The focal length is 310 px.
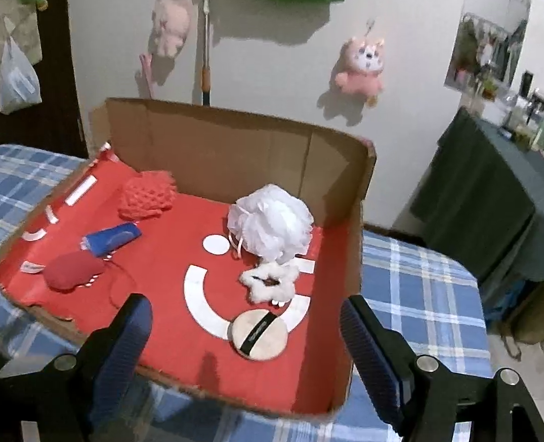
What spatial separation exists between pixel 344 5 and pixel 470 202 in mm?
797

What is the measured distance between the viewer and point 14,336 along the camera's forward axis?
0.756 ft

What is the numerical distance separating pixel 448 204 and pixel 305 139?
0.89 metres

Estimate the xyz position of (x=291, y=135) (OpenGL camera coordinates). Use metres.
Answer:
(0.024, 0.098, -0.351)

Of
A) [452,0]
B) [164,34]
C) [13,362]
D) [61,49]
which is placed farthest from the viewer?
[61,49]

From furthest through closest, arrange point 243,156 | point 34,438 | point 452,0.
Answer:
point 452,0 → point 243,156 → point 34,438

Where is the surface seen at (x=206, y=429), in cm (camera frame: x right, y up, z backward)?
(-5.1, -17.6, -21.6)

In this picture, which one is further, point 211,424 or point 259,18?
point 259,18

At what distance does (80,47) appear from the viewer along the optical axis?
1205 millimetres

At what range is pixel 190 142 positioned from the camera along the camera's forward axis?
0.38m

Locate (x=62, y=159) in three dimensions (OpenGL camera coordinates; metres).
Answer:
(-0.385, 0.114, -0.477)

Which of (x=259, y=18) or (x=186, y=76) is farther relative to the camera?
(x=186, y=76)

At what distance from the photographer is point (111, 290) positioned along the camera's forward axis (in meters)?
0.30

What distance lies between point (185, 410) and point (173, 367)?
42 mm

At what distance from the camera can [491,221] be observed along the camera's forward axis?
0.69 m

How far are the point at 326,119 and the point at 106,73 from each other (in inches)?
43.16

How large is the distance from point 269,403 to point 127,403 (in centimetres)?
12.5

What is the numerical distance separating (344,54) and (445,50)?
39.7 centimetres

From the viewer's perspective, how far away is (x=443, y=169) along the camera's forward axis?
43.35 inches

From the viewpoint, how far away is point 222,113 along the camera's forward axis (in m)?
0.35

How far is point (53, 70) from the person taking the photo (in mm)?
1145

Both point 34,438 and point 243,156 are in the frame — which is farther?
point 243,156

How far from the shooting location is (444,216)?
40.28 inches
